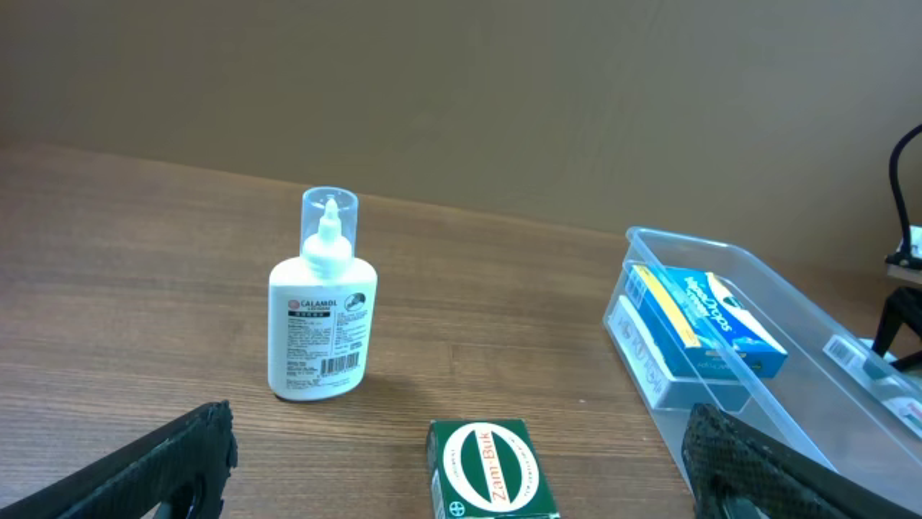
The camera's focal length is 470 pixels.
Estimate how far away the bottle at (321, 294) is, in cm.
26.9
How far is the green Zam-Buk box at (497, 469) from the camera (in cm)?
27.2
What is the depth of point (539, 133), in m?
0.593
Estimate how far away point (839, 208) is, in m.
0.693
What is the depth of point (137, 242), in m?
0.417
